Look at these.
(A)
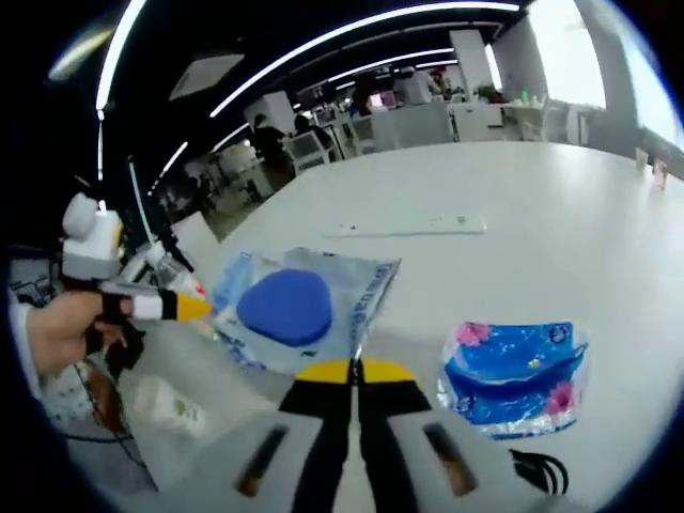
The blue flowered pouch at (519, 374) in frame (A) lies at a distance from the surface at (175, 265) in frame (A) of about 0.42 m.
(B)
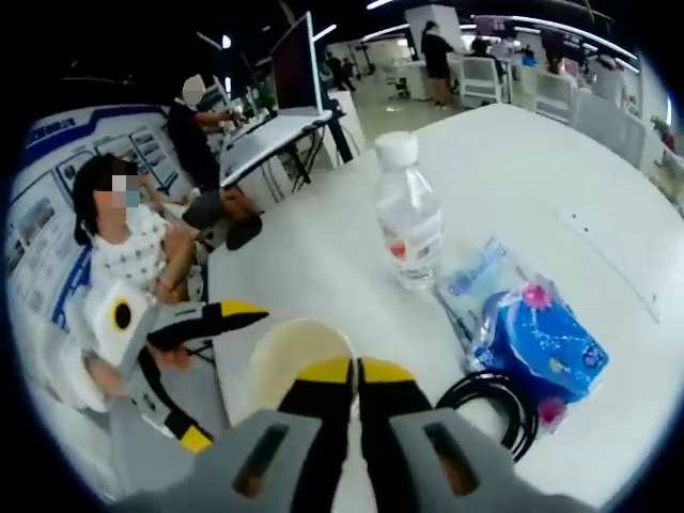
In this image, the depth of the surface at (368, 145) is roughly 2.31 m.
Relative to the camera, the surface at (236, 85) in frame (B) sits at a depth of 3.01 m.
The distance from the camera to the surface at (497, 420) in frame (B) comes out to 0.14 m.
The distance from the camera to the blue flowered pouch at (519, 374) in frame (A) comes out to 0.12 m.
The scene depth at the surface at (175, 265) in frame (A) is 0.26 m.
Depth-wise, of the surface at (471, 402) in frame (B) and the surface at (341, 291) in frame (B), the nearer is the surface at (471, 402) in frame (B).
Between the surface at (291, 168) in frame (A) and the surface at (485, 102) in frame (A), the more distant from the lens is the surface at (291, 168) in frame (A).
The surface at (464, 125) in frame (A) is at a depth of 2.12 m.
